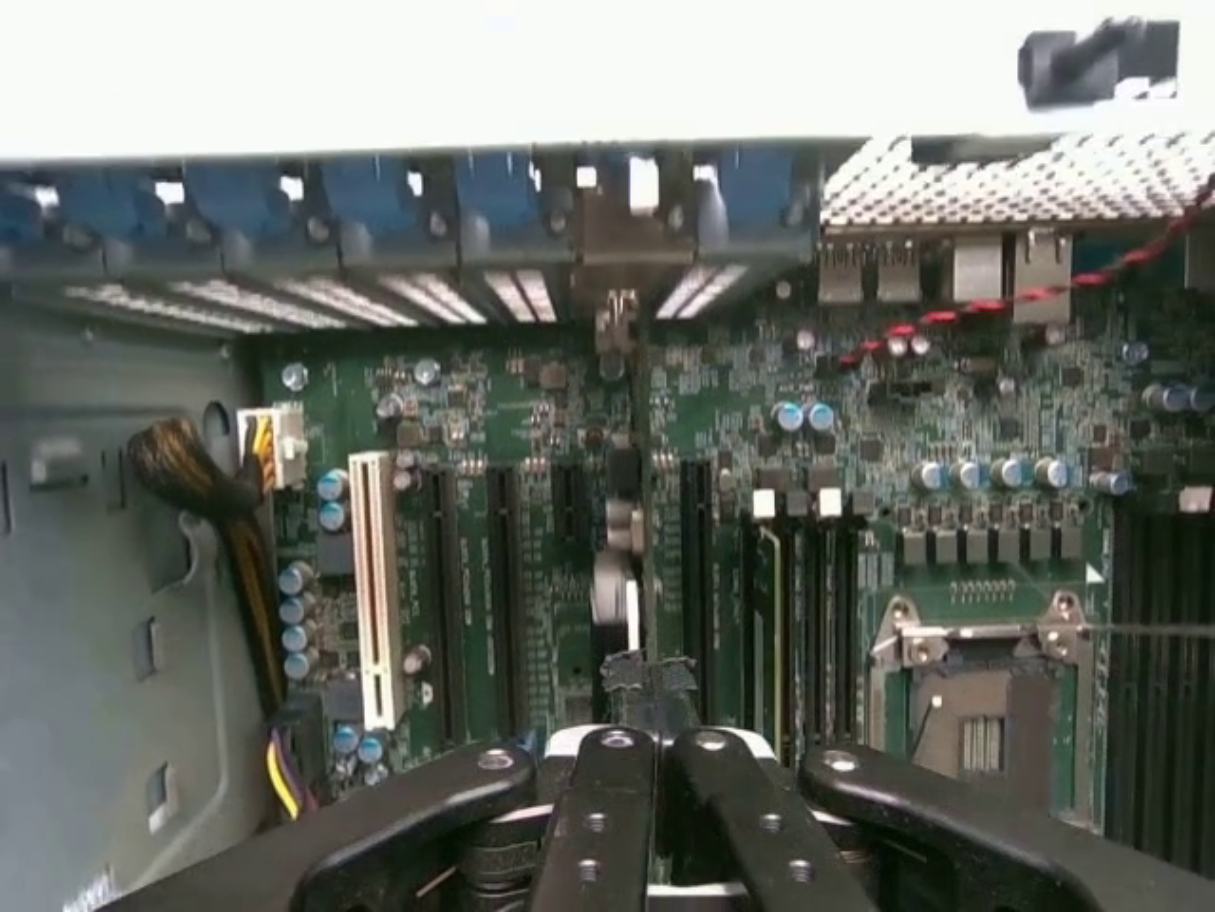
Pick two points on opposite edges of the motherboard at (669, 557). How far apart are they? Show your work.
True size ≈ 27.2 cm
Edge pixels: (282, 570), (1113, 543)
Size in the image = √((1113 - 282)² + (570 - 543)²) = 831 px
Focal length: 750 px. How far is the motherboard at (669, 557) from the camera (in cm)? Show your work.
Depth = focal length × true size / size in the image = 750 × 27.2 / 831 = 24.5 cm
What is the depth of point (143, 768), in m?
0.181
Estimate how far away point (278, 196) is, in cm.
12.0
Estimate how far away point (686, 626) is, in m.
0.243
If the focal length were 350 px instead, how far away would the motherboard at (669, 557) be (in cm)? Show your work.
Depth = focal length × true size / size in the image = 350 × 27.2 / 831 = 11.5 cm
